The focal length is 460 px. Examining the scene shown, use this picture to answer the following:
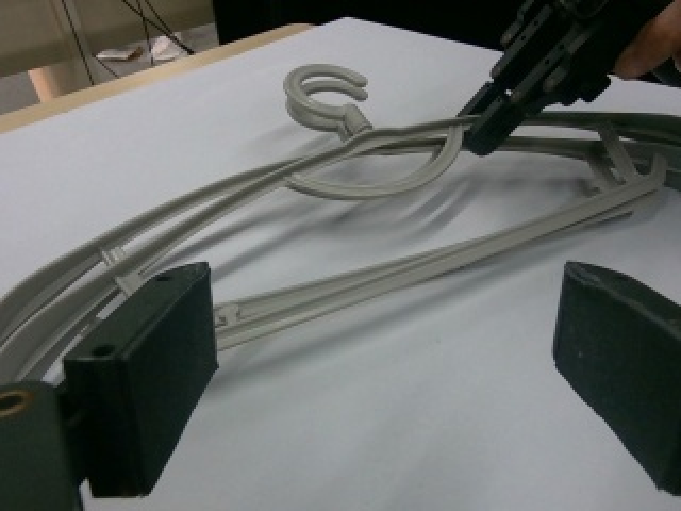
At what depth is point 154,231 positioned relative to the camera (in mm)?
282

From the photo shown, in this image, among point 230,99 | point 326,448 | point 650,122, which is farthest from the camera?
point 230,99

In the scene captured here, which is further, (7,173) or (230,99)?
(230,99)

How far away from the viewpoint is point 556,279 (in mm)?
257

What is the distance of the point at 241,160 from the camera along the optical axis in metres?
0.352

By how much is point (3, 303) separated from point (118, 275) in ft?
0.159

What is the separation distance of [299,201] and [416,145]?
85 millimetres

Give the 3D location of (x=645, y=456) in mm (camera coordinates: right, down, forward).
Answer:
(50, 33, 74)

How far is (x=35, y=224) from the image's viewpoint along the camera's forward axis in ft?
0.956

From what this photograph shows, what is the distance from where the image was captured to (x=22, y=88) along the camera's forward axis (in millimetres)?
2091

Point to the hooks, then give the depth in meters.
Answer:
(296,103), 0.316 meters

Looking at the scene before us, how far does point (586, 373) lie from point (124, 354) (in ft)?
0.272

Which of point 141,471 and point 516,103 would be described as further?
point 516,103

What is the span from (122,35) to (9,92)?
879 millimetres

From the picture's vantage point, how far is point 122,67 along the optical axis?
2119mm

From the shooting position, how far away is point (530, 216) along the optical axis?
303mm

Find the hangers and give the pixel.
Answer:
[371,188]

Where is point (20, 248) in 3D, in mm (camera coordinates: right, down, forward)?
(-188, -4, 273)

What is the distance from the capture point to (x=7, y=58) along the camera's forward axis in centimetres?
142.4
